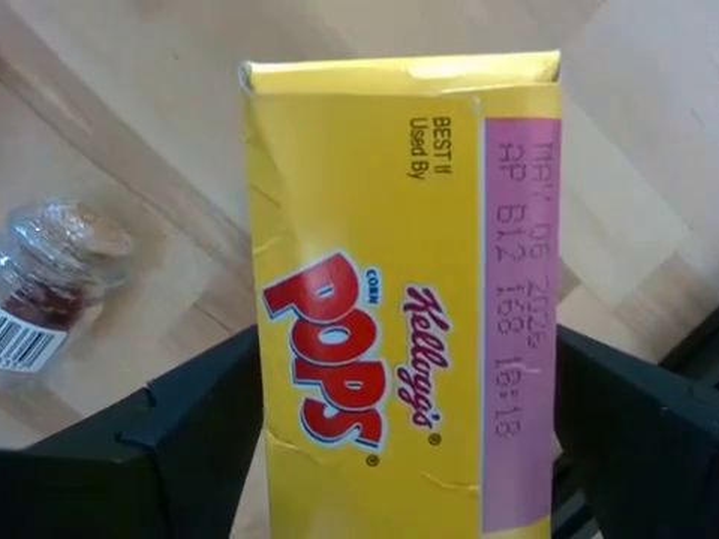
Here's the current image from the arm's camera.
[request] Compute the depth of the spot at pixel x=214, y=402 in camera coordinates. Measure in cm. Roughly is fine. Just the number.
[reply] 7
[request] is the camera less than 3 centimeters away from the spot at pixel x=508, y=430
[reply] no
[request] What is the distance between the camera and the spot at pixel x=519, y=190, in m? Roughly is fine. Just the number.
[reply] 0.06
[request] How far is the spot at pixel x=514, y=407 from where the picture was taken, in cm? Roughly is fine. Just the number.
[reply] 7
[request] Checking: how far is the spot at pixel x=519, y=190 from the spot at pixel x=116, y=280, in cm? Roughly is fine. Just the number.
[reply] 15
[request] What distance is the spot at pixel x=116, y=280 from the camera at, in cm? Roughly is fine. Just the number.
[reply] 17
